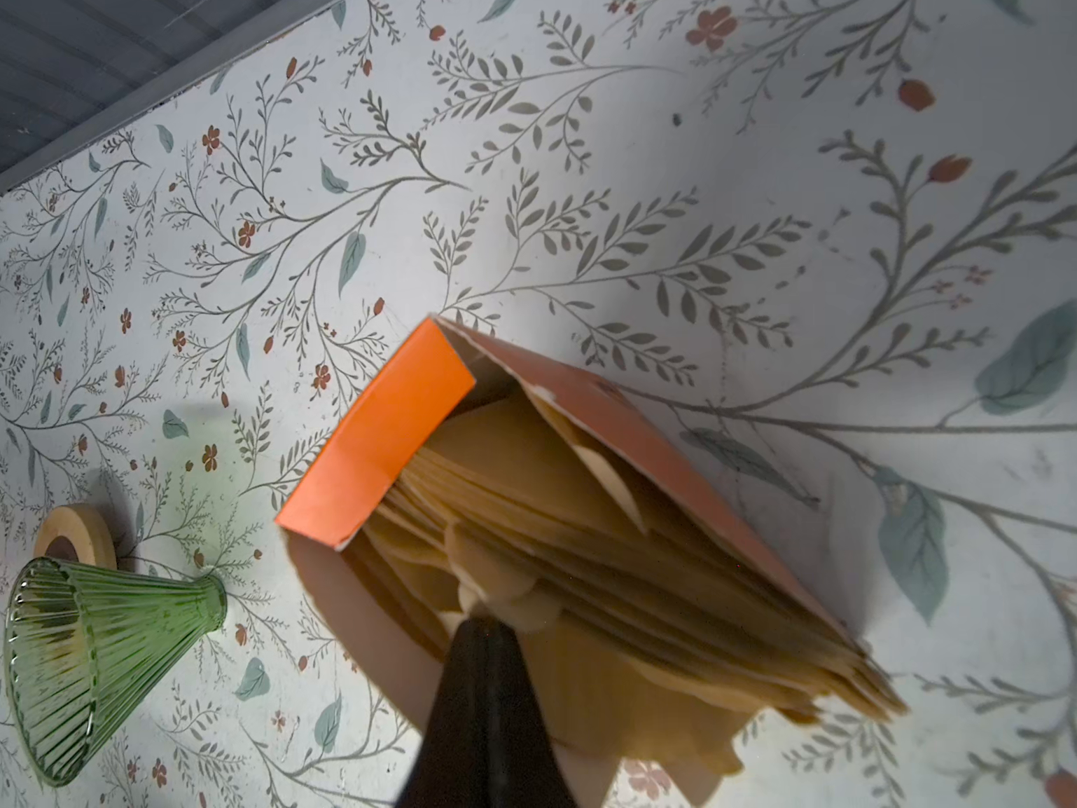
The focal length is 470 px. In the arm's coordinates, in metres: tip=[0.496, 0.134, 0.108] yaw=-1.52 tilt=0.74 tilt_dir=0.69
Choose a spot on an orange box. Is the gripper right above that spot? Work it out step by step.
Orange box: at (452, 365)
Going straight down, the gripper lands at: (604, 544)
Offset right in the picture ≈ 0.003 m
Offset up in the picture ≈ 0.051 m
Picture right, in the arm's axes = (cos(yaw), sin(yaw)) = (cos(-1.52), sin(-1.52)) = (0.051, -0.999)
Picture up, in the arm's axes = (-sin(yaw), cos(yaw)) = (0.999, 0.051)
Move = offset right · picture right + offset up · picture up = 0.003 · (0.051, -0.999) + 0.051 · (0.999, 0.051) = (0.051, 0.000) m
Target = tip + move = (0.496, 0.134) + (0.051, 0.000) = (0.547, 0.134) m
Length of the move = √(0.051² + 0.000²) = 0.051 m
Lined up (within 0.02 m)? 0.051 ≥ 0.02, so no
